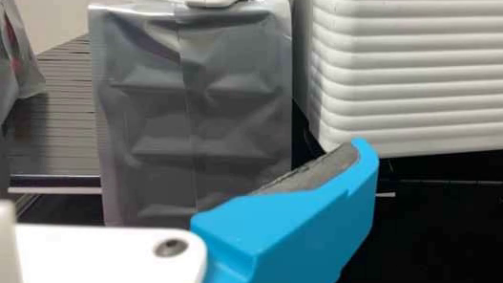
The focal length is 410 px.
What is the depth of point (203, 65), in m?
0.19
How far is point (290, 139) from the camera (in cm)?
20.9
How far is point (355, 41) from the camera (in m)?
0.18
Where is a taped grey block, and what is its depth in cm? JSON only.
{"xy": [192, 105], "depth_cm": 19.9}
